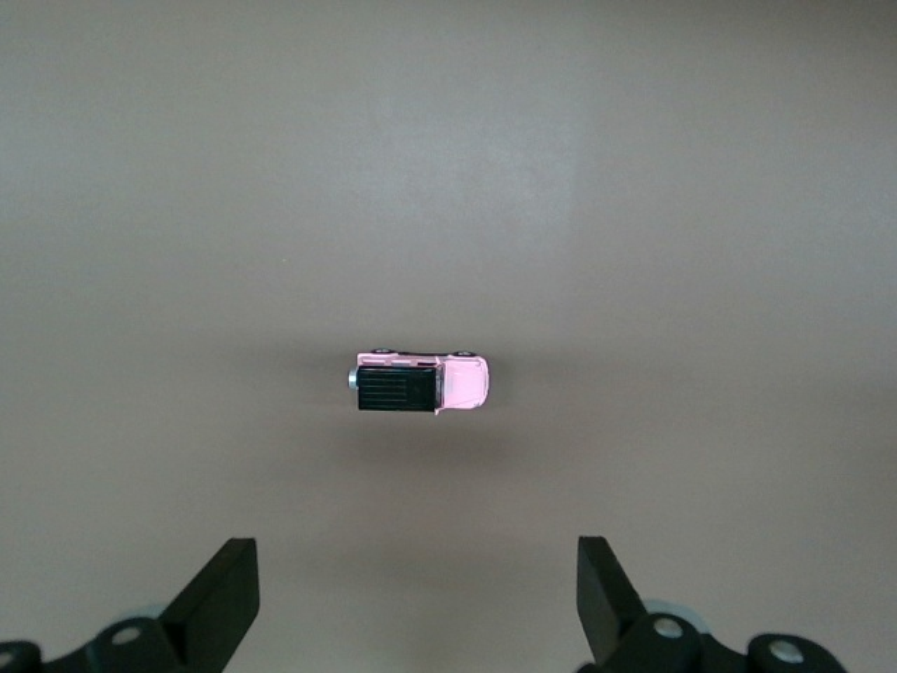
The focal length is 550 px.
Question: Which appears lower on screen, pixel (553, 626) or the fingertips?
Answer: Pixel (553, 626).

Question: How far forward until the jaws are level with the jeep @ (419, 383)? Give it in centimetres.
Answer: 33.0

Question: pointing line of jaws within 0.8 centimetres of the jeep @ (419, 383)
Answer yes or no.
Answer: No.

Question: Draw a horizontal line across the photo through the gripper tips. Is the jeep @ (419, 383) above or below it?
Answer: Above.

